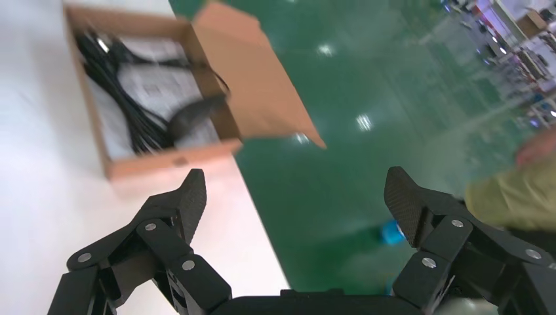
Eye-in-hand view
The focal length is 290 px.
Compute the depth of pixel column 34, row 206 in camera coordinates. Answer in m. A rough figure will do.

About 0.29 metres.

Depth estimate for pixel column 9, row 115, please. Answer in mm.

About 318 millimetres.

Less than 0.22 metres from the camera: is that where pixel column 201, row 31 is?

No.

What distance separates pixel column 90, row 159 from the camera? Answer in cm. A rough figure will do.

About 35 centimetres.

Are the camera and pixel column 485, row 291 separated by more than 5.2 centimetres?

Yes.

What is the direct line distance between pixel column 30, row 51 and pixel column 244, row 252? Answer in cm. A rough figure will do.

About 38 centimetres.

